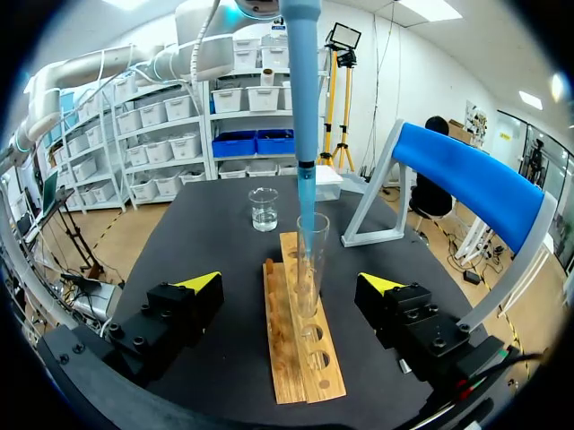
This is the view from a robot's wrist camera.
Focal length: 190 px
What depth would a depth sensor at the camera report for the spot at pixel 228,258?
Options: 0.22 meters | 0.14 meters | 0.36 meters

0.36 meters

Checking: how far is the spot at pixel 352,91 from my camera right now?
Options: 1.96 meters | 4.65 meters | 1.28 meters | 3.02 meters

1.96 meters

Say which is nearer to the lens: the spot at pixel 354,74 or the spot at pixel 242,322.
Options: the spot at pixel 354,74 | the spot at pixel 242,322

the spot at pixel 242,322

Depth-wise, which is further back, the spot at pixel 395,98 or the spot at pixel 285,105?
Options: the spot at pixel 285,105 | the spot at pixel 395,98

the spot at pixel 395,98

